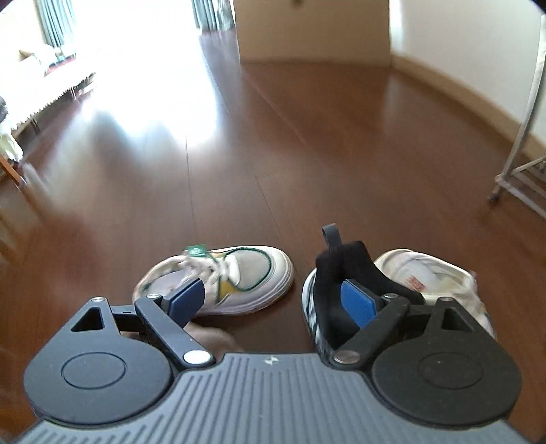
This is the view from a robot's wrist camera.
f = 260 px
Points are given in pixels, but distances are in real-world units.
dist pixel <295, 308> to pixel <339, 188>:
23.9 centimetres
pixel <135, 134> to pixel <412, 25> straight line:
115.4 centimetres
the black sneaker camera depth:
20.7 centimetres
